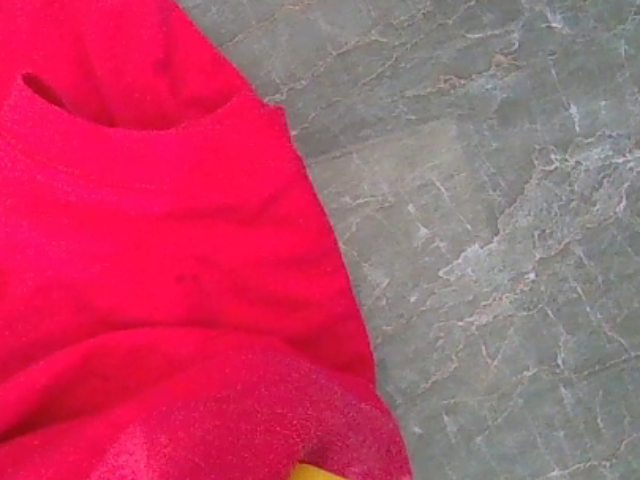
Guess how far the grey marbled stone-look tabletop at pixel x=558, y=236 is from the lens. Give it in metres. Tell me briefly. Looks like 0.255 m.
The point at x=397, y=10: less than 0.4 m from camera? Yep.
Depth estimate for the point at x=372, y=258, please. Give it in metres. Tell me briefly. 0.255 m.
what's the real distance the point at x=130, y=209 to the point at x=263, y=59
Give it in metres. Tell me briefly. My estimate is 0.088 m.
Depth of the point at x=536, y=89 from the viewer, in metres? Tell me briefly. The point at x=536, y=89 sits about 0.262 m away.
